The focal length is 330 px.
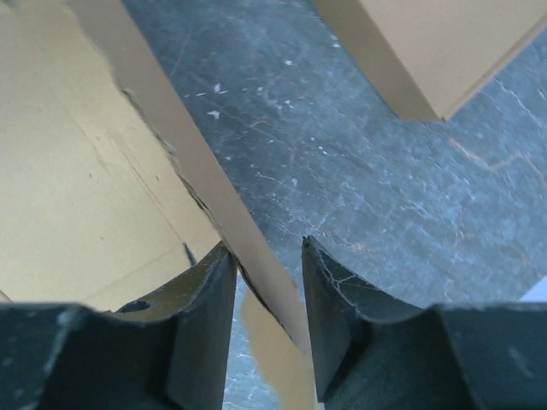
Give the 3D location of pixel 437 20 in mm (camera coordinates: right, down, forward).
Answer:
(142, -161, 286)

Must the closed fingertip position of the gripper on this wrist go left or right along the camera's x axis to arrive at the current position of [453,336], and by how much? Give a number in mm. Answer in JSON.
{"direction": "right", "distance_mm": 21}

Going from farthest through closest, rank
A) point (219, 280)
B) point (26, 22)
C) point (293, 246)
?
point (293, 246)
point (26, 22)
point (219, 280)

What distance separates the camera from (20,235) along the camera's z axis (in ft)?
1.069

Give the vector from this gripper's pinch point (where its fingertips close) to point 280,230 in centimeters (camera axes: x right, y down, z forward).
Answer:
(1.0, 1.1, 23.5)

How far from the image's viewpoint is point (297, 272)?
405 mm

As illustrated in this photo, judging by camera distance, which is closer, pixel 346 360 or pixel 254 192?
pixel 346 360

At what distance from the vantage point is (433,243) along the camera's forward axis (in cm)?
43.6

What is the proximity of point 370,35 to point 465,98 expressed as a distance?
110 millimetres

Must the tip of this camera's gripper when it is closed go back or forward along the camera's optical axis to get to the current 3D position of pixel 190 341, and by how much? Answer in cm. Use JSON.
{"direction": "back", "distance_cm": 8.3}

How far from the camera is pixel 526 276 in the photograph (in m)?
0.491

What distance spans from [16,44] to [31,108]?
52 millimetres

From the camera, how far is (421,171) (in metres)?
0.400

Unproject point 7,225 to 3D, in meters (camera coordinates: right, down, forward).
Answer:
(-0.259, 0.019, 0.321)

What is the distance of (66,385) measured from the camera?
0.106 feet

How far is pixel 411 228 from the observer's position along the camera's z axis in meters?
0.421

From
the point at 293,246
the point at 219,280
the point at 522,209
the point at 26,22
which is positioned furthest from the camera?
the point at 522,209

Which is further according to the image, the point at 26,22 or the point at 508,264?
the point at 508,264

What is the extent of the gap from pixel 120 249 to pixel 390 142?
0.320m

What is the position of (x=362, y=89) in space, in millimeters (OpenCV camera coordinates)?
(96, -125, 356)

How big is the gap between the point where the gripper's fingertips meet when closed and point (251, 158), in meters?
0.215

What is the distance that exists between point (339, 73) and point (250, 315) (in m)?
0.292

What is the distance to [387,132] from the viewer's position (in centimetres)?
37.6

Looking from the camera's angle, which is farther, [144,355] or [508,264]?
[508,264]

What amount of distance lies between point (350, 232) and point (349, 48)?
20.5cm

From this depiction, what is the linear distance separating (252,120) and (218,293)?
0.881 feet

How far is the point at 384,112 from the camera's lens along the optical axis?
1.208 feet
